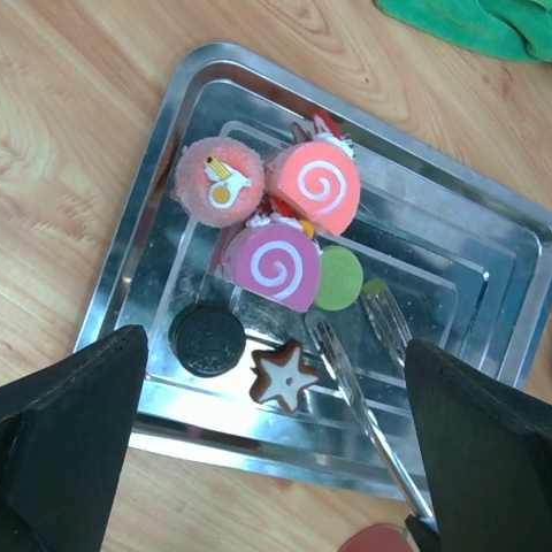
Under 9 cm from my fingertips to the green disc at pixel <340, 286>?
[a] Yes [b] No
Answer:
[b] No
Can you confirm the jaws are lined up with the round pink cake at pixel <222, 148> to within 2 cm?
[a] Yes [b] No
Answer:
[b] No
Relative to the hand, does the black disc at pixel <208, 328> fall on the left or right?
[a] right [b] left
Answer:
[b] left
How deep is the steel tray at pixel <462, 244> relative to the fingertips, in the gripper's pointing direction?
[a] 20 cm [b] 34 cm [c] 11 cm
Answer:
[a] 20 cm
